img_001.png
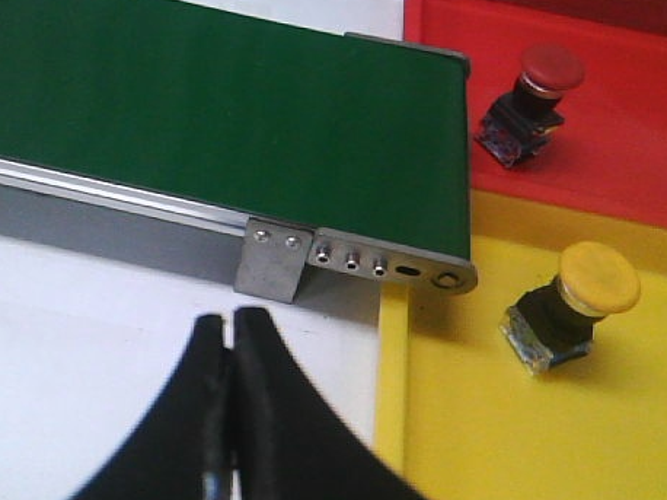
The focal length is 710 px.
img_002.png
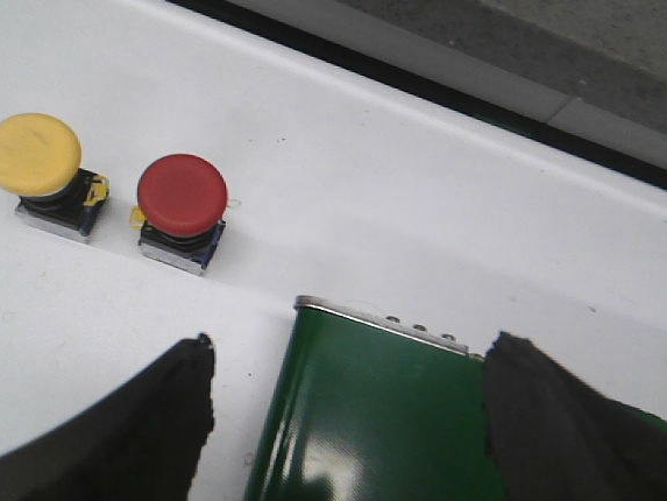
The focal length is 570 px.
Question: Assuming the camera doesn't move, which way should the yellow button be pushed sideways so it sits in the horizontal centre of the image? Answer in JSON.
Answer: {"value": "right"}

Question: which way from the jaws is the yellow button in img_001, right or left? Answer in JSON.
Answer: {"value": "right"}

